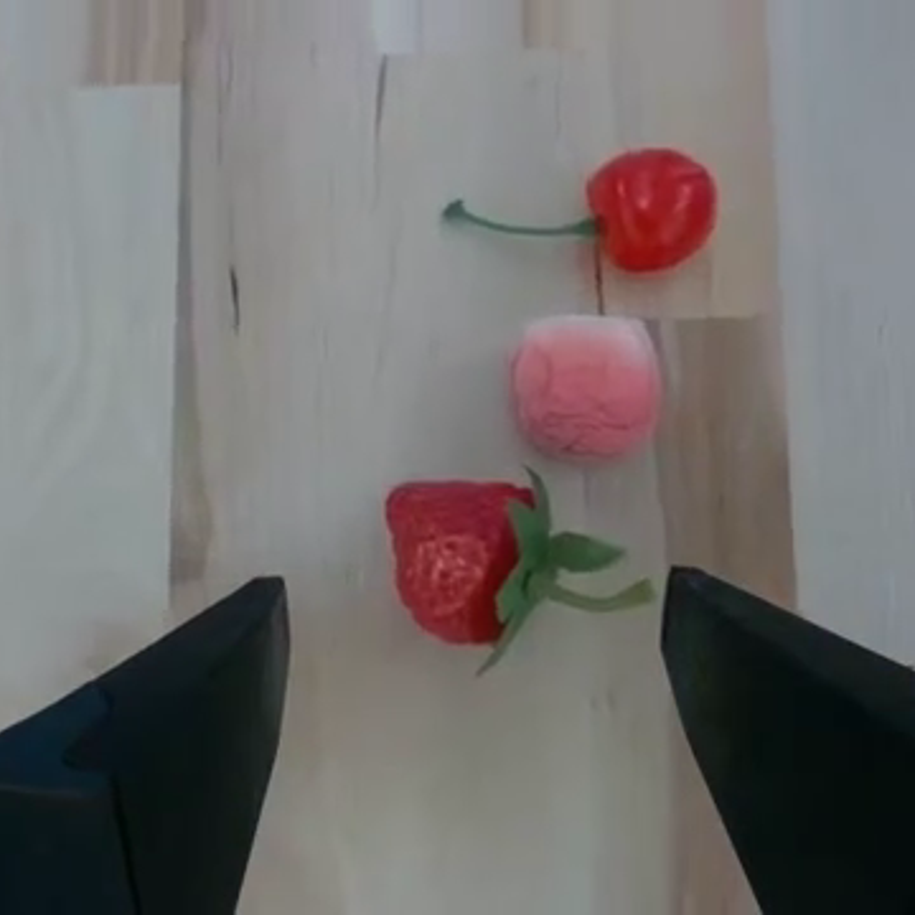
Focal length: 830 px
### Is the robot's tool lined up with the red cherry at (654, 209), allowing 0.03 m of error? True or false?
False

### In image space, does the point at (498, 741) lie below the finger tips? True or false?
True.

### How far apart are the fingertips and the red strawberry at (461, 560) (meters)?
Estimated at 0.035 m.

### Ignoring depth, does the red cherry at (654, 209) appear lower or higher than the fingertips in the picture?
The red cherry at (654, 209) is higher in the picture.

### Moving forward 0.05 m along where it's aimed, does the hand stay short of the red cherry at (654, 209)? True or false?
True

